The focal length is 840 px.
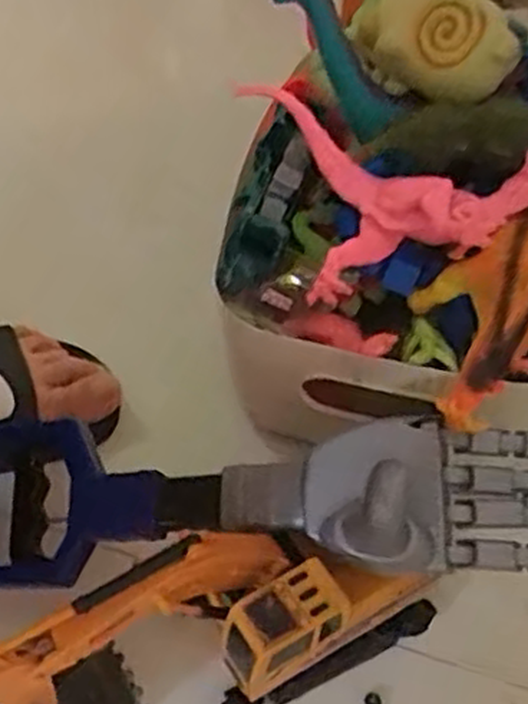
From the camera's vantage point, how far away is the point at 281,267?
0.444m

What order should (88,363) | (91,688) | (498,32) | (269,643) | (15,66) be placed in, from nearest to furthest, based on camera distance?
(269,643) → (91,688) → (498,32) → (88,363) → (15,66)

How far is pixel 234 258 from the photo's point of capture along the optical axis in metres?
0.446

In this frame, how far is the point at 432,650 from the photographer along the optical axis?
0.440 m

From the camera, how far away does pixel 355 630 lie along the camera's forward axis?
1.247ft

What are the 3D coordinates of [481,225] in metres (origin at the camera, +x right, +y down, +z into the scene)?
(0.097, -0.056, 0.388)

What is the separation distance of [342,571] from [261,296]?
14.6 cm

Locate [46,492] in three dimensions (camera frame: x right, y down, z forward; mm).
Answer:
(-113, 73, 426)

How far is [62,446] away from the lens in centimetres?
42.7

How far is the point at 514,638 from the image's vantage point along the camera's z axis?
1.451 feet

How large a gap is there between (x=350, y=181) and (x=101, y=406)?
0.196 meters

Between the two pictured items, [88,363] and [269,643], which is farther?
[88,363]

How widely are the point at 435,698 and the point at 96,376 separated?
10.43 inches

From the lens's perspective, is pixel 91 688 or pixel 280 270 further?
pixel 280 270

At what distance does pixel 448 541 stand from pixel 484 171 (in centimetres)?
18.0

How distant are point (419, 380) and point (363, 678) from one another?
0.154 m

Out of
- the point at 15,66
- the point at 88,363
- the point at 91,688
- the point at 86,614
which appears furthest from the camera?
the point at 15,66

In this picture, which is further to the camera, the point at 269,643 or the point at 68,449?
the point at 68,449

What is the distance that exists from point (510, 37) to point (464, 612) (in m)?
0.288

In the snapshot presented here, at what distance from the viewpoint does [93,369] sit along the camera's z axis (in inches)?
20.42

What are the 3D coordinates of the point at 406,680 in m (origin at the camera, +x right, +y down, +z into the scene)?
(0.073, 0.168, 0.427)

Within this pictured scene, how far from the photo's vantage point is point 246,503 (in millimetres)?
387

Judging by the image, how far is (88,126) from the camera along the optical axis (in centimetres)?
92.5
